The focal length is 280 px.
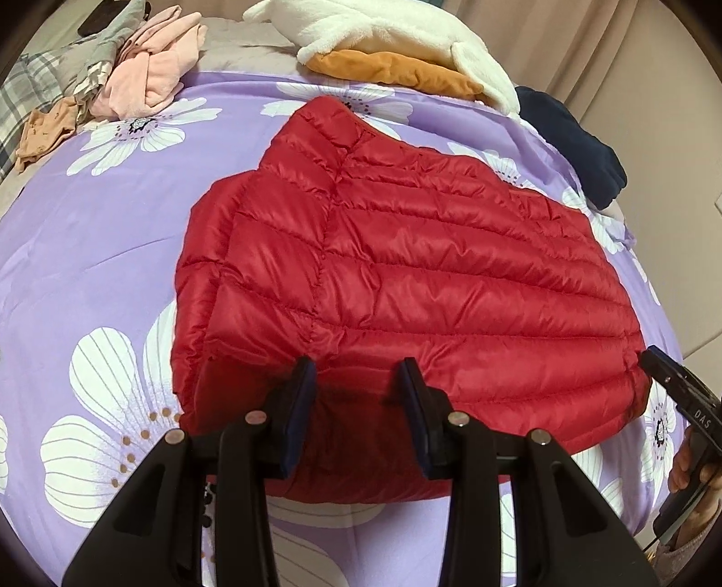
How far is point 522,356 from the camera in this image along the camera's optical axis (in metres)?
0.122

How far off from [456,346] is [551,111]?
639 mm

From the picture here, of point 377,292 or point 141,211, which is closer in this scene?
point 377,292

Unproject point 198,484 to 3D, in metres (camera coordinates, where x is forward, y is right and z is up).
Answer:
(0.056, -0.047, -0.055)

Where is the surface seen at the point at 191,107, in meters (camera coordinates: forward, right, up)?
(0.320, -0.279, 0.307)

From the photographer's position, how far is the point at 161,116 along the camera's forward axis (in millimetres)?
292

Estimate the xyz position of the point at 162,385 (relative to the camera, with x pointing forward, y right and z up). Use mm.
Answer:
(128, -118, -54)

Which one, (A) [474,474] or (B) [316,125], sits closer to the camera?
(A) [474,474]

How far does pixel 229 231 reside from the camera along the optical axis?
131mm

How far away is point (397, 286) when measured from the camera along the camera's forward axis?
0.124 metres

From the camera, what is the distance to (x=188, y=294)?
112mm

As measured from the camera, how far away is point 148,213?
192mm

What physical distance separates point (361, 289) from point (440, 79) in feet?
1.494

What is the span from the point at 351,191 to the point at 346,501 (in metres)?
0.155

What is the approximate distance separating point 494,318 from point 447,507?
118 mm

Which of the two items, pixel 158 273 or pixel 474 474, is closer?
pixel 474 474

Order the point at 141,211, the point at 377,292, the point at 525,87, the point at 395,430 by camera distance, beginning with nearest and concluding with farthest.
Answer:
1. the point at 395,430
2. the point at 377,292
3. the point at 141,211
4. the point at 525,87

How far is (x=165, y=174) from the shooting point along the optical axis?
224mm

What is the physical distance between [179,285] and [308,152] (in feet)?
0.363

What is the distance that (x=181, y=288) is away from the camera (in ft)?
0.392

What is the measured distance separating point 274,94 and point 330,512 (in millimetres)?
531

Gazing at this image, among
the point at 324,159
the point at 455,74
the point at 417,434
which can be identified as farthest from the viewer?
the point at 455,74

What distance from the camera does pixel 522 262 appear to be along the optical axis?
0.469 feet
